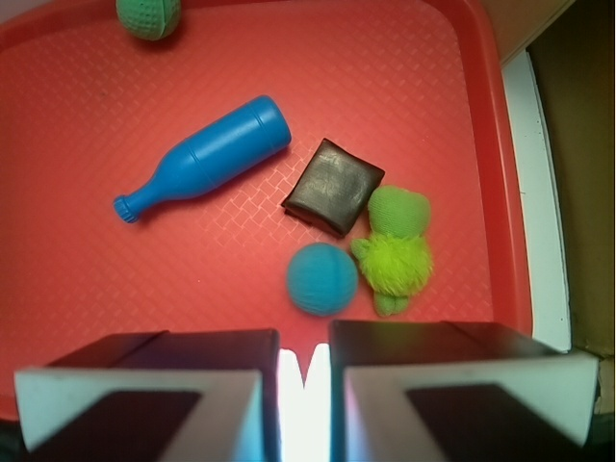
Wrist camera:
Guess how far the surface at <475, 74> is from the lens. No need to be exact. Answer: 20 cm
I'm trying to tell which is farther from the camera, the surface at <136, 64> or the surface at <588, 128>. Answer: the surface at <136, 64>
Which of these is closer to the viewer: the surface at <391, 42> or the surface at <382, 201>? Answer: the surface at <382, 201>
Could you estimate how far the surface at <499, 296> is from the camera? No need to be exact. Answer: 20 cm
What is the direct line distance between the surface at <136, 64> and the surface at <588, 128>? No need to be exact. Answer: 30 cm
